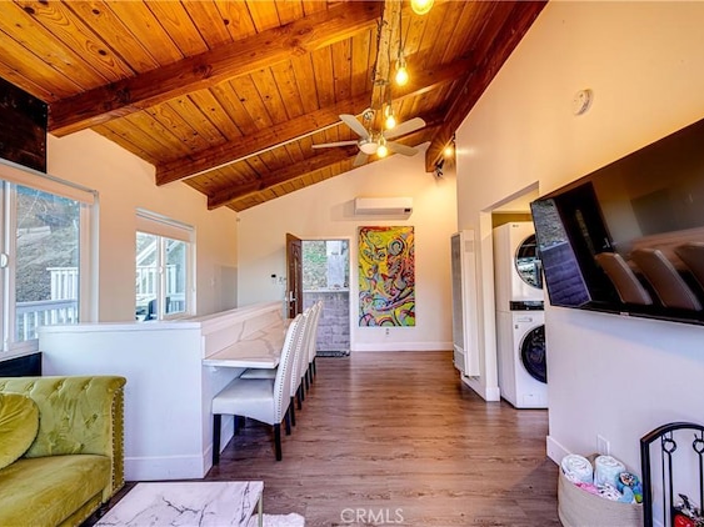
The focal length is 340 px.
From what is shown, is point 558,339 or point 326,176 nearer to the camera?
point 558,339

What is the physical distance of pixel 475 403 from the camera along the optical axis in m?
3.36

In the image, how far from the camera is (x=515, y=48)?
261 cm

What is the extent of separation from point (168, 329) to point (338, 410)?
1777mm

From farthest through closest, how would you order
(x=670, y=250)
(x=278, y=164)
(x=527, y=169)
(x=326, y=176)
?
(x=326, y=176) > (x=278, y=164) > (x=527, y=169) > (x=670, y=250)

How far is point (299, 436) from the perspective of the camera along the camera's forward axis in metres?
2.72

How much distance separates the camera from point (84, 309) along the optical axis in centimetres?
272

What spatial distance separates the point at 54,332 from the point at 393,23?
3197 mm

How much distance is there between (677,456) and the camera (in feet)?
4.60

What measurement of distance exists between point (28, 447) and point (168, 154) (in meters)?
2.80

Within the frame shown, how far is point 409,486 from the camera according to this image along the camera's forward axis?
2.07 meters

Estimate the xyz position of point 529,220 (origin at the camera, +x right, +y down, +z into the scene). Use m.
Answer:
(1.95, -0.47, 3.67)

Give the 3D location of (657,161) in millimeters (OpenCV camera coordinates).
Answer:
(1142, -382, 1253)

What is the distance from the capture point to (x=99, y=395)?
5.78ft

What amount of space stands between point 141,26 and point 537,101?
8.39ft

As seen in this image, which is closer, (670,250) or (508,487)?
(670,250)

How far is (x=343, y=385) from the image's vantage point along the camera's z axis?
4.01 m

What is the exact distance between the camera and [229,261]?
5.82 meters

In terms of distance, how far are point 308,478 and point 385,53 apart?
3179 millimetres

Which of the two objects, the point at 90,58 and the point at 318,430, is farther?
the point at 318,430

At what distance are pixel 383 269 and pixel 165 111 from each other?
3.94 meters

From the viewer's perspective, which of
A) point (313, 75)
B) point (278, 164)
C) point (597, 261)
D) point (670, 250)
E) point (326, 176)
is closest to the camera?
point (670, 250)

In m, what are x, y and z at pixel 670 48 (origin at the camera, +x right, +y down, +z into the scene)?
(1.31, -0.88, 1.37)
